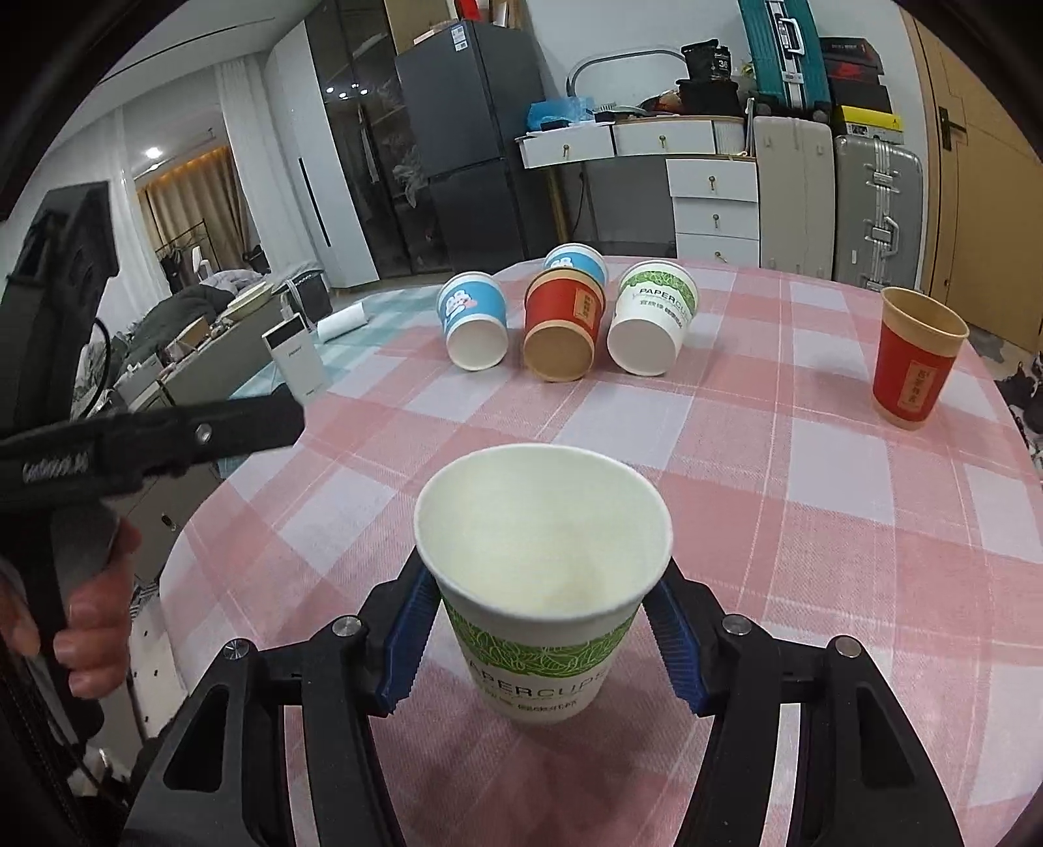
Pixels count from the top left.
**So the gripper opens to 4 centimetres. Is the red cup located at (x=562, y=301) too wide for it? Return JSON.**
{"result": true}

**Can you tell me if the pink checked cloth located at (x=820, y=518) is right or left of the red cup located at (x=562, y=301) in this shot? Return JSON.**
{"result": "right"}

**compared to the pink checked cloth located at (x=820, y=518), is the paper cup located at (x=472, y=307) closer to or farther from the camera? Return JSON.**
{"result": "farther"}

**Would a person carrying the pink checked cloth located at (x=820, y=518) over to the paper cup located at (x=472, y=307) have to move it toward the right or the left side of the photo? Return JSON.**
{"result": "left"}

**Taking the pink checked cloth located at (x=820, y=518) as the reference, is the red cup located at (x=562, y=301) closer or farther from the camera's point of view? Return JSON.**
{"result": "farther"}

